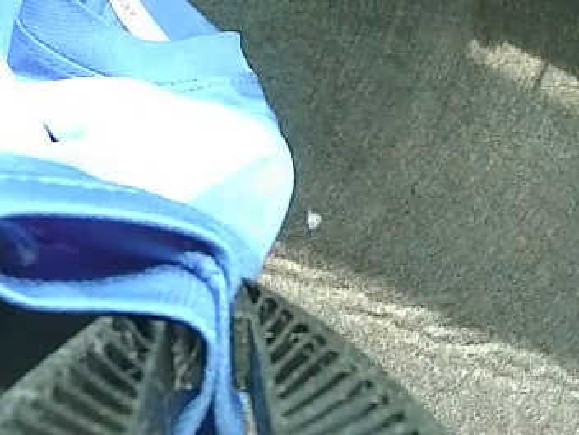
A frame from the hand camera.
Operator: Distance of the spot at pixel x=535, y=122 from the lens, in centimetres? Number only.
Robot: 33.9
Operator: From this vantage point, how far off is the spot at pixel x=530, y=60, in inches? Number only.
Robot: 13.4
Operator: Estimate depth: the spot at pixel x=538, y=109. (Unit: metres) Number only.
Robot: 0.340
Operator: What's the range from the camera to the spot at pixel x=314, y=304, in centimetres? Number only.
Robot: 30.4
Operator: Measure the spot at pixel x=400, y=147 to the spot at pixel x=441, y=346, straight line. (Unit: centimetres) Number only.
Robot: 8.5
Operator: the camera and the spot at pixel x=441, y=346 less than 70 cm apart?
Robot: yep
